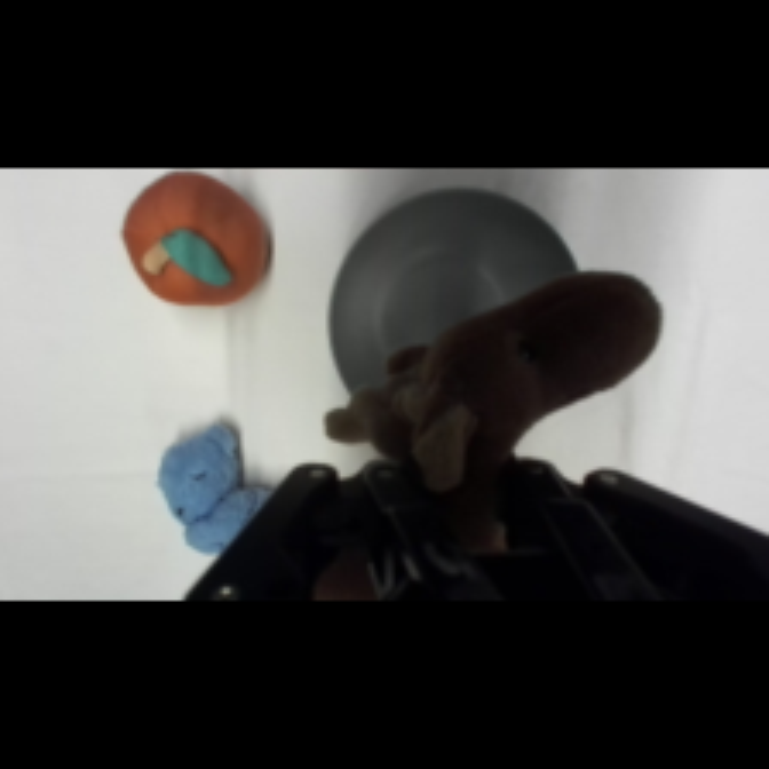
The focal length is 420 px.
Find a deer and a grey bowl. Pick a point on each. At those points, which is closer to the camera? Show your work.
Deer: at (516, 382), depth: about 11.8 cm
Grey bowl: at (444, 276), depth: about 33.6 cm
Comparison: 11.8 < 33.6
Closer to the camera: deer
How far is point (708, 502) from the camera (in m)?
0.37
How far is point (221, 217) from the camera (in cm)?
28.5
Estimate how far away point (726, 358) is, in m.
0.34
